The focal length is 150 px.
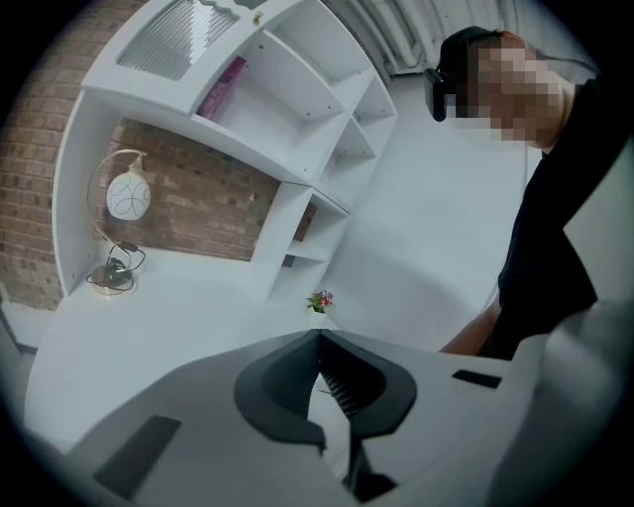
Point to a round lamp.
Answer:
(127,198)

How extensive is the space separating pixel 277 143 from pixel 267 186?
0.221m

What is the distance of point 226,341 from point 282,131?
0.819m

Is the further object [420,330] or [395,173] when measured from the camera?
[395,173]

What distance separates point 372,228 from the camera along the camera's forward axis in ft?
2.690

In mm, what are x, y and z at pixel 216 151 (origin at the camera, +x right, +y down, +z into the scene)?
(-413, -426, 470)

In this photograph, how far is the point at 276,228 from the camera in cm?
60.7

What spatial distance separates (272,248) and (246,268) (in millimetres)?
227

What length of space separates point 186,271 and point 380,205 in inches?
40.81

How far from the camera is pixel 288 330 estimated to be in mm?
521

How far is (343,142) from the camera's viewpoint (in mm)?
641

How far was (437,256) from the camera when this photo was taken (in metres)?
0.588

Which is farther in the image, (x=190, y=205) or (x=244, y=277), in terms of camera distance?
(x=244, y=277)

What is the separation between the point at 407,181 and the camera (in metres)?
0.713

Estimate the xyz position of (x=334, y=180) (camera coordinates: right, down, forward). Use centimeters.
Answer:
(9.9, -41.9, 79.3)

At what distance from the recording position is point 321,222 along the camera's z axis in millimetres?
813

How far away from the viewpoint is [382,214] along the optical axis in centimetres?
79.1

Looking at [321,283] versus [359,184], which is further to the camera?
[321,283]
